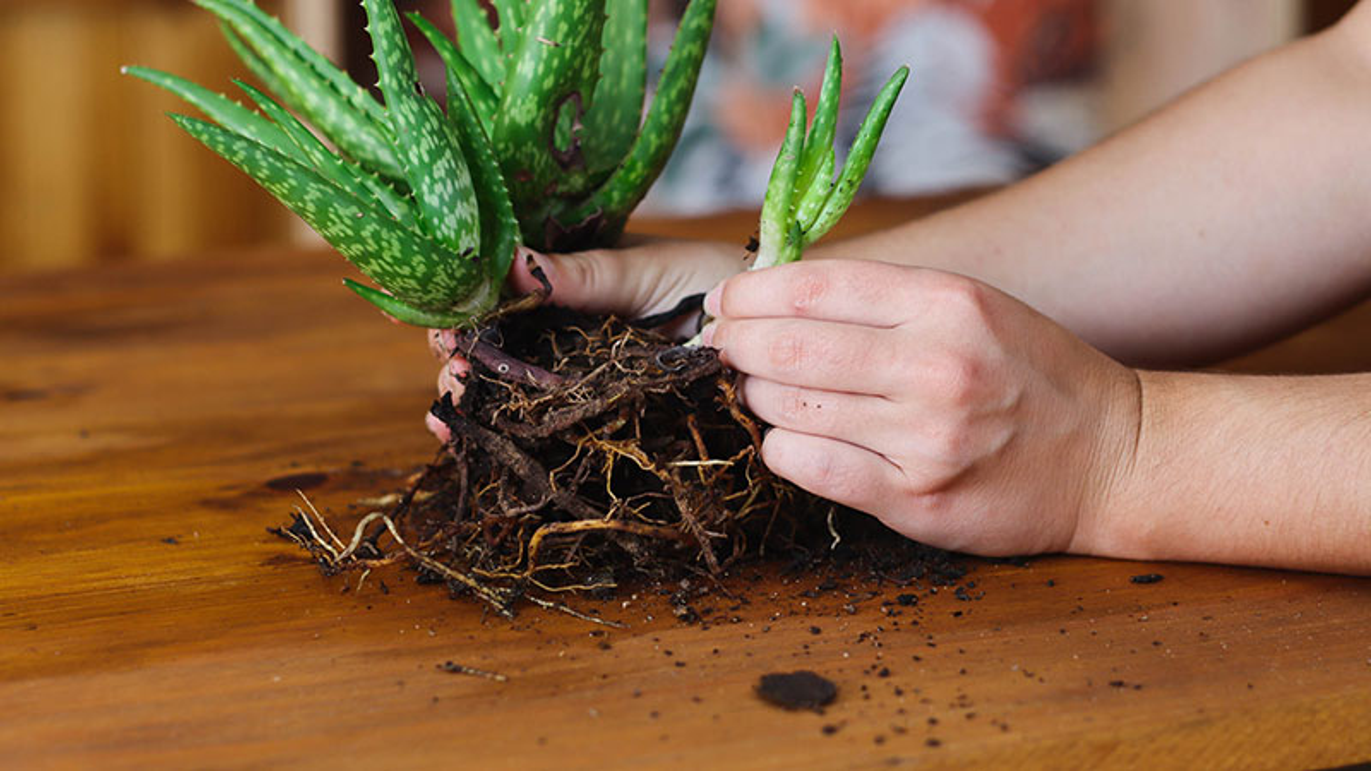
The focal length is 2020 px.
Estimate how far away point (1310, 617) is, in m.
0.562
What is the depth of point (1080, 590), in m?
0.585
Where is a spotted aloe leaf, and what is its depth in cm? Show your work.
Pixel: (355, 225)
Edges: (173, 115), (475, 297)
Apparent size = √((475 − 173)² + (297 − 115)²) = 353 px
Physical size ≈ 10.1 cm
Distance from the camera = focal length × physical size / apparent size = 2020 × 10.1 / 353 = 57.8 cm
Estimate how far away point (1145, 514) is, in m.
0.600
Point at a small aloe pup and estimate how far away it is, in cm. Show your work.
Pixel: (814, 168)
Edges: (698, 343), (900, 69)
Apparent size = √((900 − 698)² + (343 − 69)²) = 340 px
Physical size ≈ 10.2 cm
Distance from the camera = focal length × physical size / apparent size = 2020 × 10.2 / 340 = 60.6 cm
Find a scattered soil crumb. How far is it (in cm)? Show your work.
Pixel: (797, 689)
Edges: (758, 686), (837, 693)
Apparent size = √((837 − 758)² + (693 − 686)²) = 79 px
Physical size ≈ 2.0 cm
Distance from the camera = focal length × physical size / apparent size = 2020 × 2.0 / 79 = 51.1 cm
